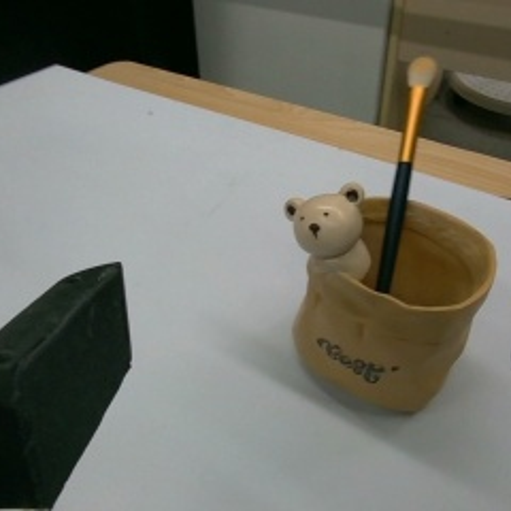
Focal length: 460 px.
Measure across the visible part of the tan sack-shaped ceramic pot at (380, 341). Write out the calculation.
True size ≈ 9.2 cm
Edges: (347, 387), (435, 210)
Size in the image = √((435 − 347)² + (387 − 210)²) = 198 px
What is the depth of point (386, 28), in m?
1.309
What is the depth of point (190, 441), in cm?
21.3
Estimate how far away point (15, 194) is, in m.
0.369
